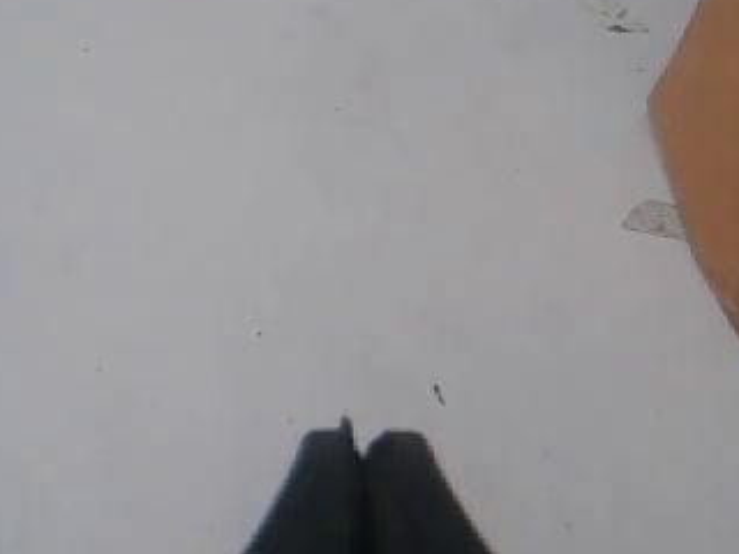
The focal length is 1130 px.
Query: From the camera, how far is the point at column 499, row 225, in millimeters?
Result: About 399mm.
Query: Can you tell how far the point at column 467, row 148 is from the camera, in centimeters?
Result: 43.1cm.
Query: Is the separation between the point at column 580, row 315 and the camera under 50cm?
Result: yes
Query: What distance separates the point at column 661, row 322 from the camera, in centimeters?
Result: Depth: 37.4cm.
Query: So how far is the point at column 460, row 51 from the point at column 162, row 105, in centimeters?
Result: About 13.6cm apart.
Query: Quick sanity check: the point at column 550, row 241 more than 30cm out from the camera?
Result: yes
